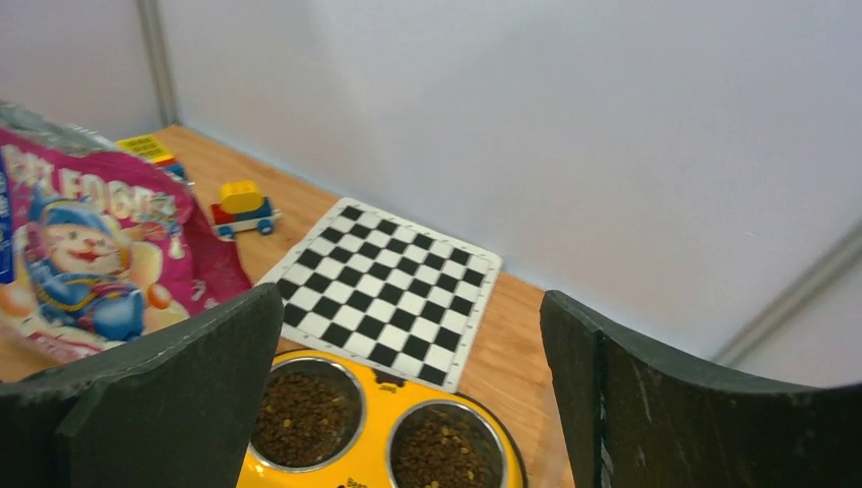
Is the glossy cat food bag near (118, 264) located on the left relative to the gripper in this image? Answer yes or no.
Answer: yes
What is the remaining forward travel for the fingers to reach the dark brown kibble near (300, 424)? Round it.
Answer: 8 cm
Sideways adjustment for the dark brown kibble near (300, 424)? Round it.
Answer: 14 cm left
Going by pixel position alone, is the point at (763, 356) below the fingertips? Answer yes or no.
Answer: yes
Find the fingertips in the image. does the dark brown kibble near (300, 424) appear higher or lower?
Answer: lower
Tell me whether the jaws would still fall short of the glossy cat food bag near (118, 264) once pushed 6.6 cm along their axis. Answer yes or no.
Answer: yes
